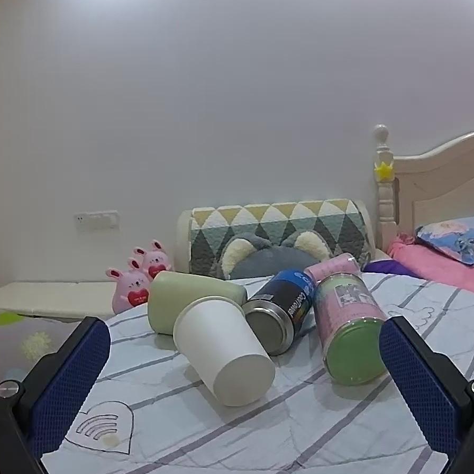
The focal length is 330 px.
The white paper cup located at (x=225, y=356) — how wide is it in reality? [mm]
56
